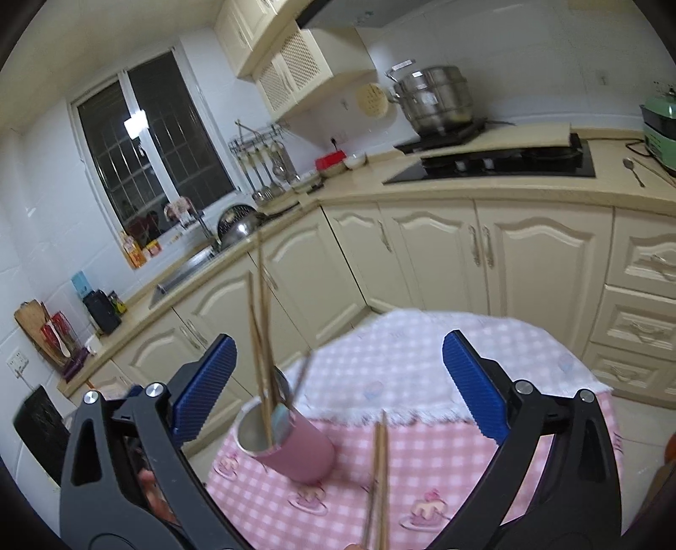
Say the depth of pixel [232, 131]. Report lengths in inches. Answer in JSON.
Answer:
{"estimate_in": 58.4}
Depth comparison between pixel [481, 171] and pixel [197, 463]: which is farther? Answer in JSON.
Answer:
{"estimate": "pixel [197, 463]"}
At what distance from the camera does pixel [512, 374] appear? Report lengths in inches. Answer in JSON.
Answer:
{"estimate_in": 10.1}
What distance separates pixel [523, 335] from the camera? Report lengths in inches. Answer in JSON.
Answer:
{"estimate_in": 11.6}
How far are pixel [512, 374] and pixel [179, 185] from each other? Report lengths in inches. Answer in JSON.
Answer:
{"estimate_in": 72.5}
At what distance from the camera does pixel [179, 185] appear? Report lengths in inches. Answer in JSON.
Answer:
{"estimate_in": 56.2}
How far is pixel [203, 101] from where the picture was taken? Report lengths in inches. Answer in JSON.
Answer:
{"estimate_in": 52.9}
